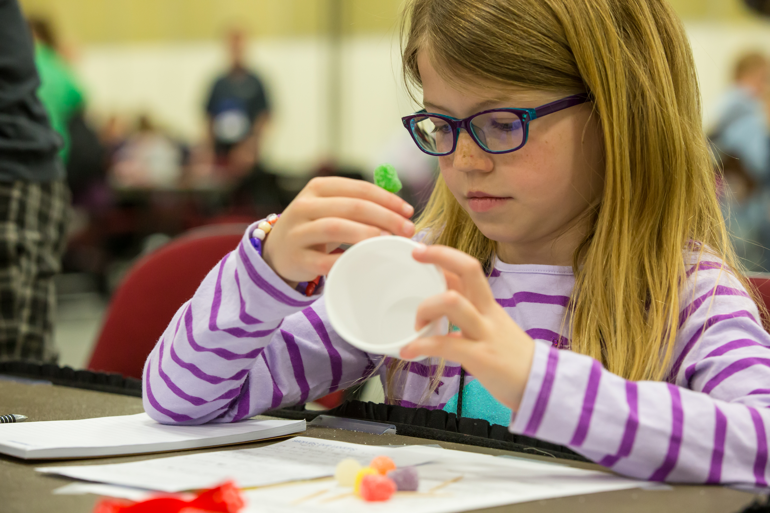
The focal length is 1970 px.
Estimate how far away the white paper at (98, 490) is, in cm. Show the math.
Endpoints: (58, 487), (153, 494)
Physical size ≈ 6.1 cm
Size in pixels = √((153 - 58)² + (494 - 487)²) = 95 px
Distance from the camera = focal length · physical size / size in pixels = 1970 · 6.1 / 95 = 126.5 cm
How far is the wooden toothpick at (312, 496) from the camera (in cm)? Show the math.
Endpoints: (291, 503), (328, 489)
Physical size ≈ 2.5 cm
Size in pixels = √((328 - 291)² + (503 - 489)²) = 40 px
Distance from the camera = focal length · physical size / size in pixels = 1970 · 2.5 / 40 = 123.1 cm
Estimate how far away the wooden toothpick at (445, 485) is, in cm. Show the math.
Endpoints: (428, 492), (462, 476)
Physical size ≈ 2.4 cm
Size in pixels = √((462 - 428)² + (492 - 476)²) = 38 px
Distance from the camera = focal length · physical size / size in pixels = 1970 · 2.4 / 38 = 124.4 cm
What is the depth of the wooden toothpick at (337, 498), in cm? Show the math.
Endpoints: (320, 502), (352, 493)
Physical size ≈ 2.1 cm
Size in pixels = √((352 - 320)² + (502 - 493)²) = 33 px
Distance from the camera = focal length · physical size / size in pixels = 1970 · 2.1 / 33 = 125.4 cm
